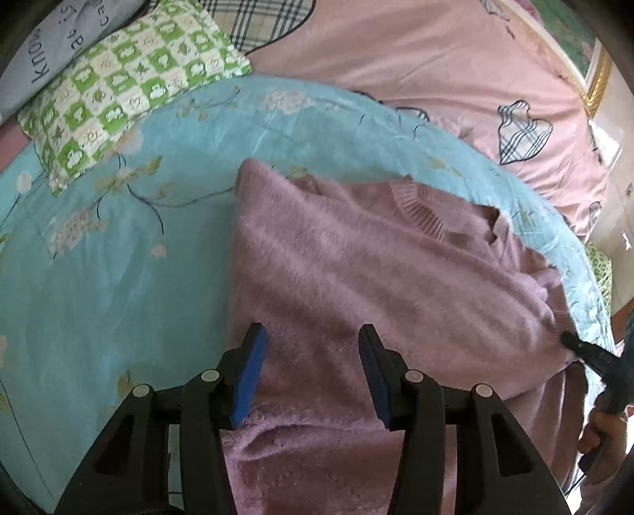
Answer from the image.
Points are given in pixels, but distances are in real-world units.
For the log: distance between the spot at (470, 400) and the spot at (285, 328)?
9.3 centimetres
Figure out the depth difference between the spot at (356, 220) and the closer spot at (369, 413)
7.7 centimetres
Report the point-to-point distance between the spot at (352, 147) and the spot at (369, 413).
27.1 centimetres
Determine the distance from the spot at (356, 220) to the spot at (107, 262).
19.6 centimetres
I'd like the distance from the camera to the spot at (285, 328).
12.3 centimetres
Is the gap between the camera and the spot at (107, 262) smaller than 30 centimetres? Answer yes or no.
yes
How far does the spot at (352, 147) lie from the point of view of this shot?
26.6 centimetres
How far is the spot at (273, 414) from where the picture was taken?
9.7 centimetres
